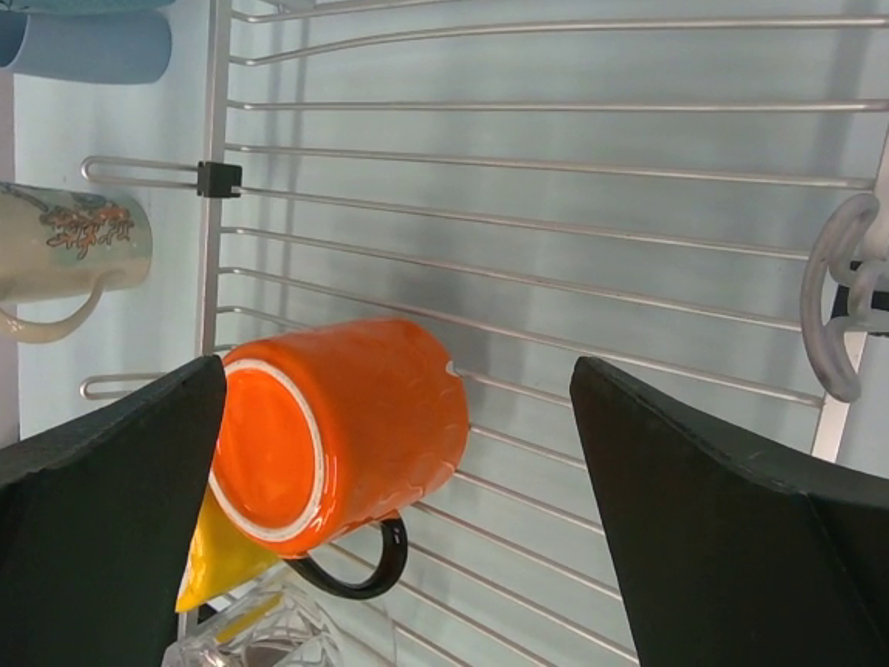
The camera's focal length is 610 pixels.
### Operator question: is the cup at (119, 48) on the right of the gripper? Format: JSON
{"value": false}

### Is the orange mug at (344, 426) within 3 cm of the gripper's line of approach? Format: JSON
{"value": false}

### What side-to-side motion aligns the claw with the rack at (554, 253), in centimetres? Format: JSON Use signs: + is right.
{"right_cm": 7.4}

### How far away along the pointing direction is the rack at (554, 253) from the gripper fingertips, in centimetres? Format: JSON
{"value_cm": 11.7}

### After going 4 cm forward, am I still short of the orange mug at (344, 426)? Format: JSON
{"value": false}

